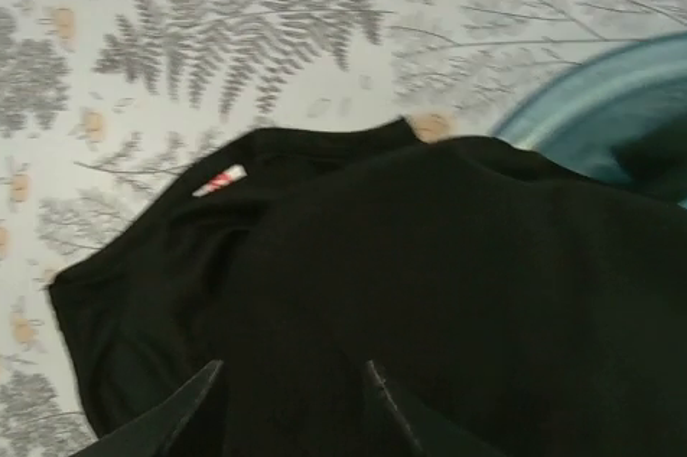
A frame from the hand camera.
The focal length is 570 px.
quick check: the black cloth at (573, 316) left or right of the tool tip I'd say right.
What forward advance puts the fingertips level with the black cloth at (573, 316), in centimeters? Roughly 1.2 centimeters ahead of the tips.
